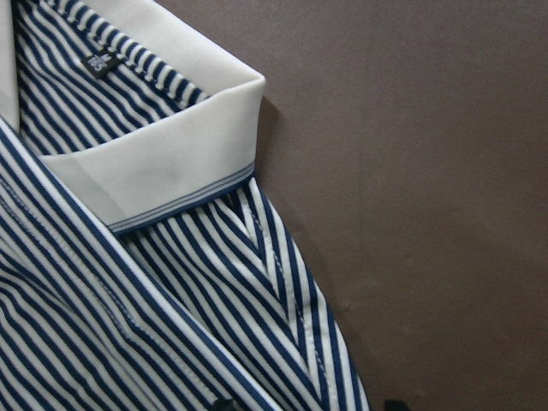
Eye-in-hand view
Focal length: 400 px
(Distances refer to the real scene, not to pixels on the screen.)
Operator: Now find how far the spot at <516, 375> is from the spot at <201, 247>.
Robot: ~12.7 centimeters
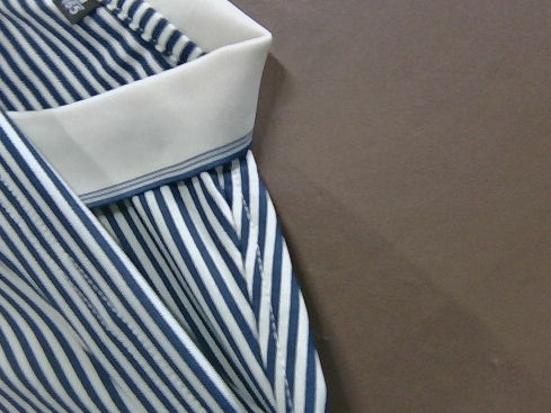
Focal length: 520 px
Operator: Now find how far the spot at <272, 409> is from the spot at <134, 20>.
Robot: ~14.8 centimeters
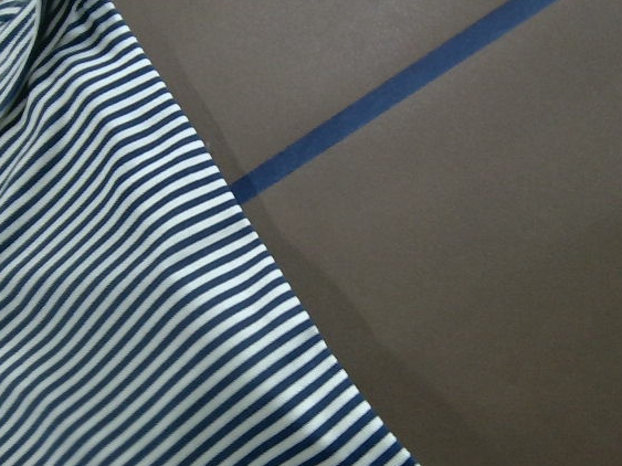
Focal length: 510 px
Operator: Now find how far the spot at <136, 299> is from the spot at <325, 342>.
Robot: ~7.4 centimeters
